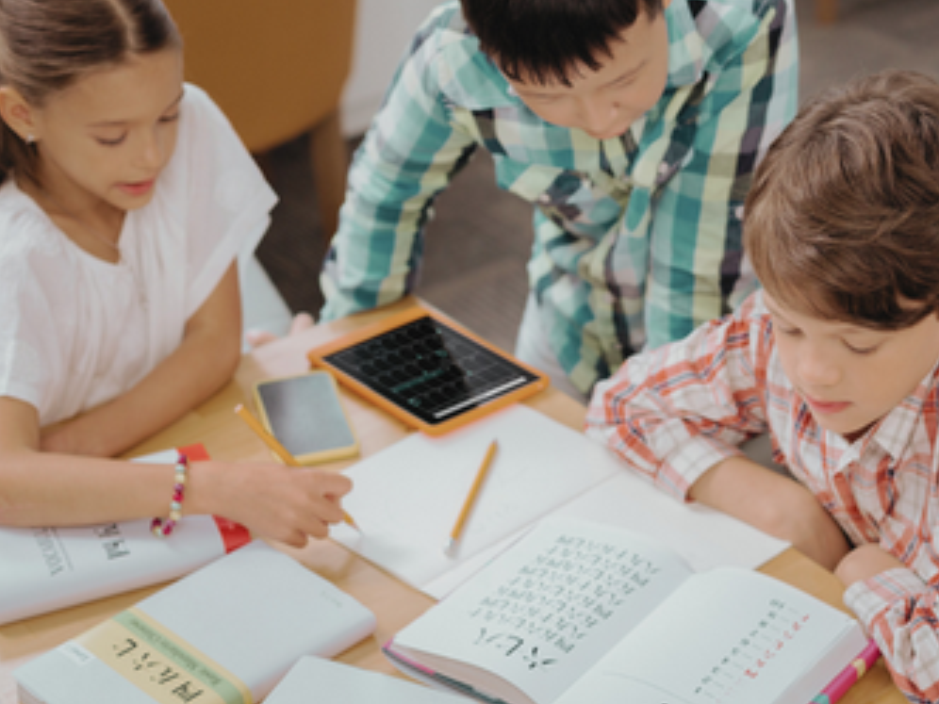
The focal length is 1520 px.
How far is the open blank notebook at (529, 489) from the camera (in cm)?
127.9
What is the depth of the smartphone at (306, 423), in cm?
139.6
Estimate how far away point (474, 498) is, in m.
1.271
